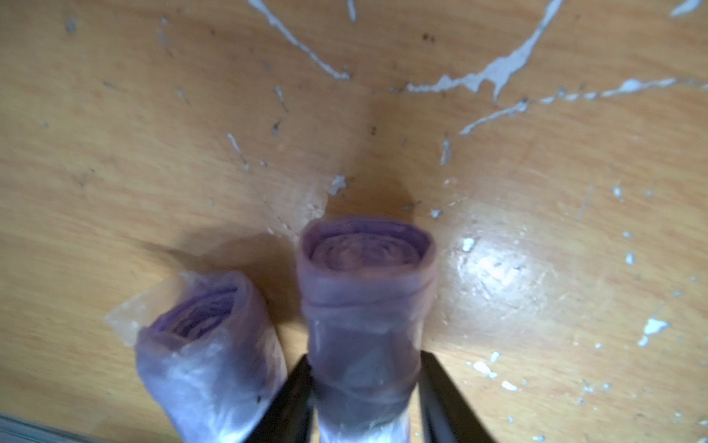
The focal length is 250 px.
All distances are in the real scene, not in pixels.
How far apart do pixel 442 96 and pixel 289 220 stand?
5.8cm

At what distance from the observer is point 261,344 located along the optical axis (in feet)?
0.280

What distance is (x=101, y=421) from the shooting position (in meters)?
0.163

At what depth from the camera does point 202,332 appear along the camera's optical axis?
8.3cm

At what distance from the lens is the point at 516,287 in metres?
0.086

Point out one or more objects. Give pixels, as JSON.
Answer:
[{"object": "lilac roll", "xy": [366, 291]}]

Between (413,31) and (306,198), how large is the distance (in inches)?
2.01

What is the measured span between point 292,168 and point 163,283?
0.077m

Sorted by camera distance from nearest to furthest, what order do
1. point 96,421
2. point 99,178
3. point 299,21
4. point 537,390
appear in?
1. point 299,21
2. point 99,178
3. point 537,390
4. point 96,421

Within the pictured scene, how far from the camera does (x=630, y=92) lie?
0.198 ft

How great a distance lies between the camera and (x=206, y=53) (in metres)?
0.066

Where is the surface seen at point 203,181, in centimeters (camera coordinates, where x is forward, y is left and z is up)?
(8.2, 5.3, 1.3)

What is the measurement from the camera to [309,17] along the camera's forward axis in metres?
0.060

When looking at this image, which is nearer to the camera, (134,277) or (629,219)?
(629,219)

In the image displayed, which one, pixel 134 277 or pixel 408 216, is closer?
pixel 408 216

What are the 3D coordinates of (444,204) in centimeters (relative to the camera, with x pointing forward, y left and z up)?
(7.7, -2.5, 0.6)

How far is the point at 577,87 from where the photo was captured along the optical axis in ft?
0.200

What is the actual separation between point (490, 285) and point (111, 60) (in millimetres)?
132
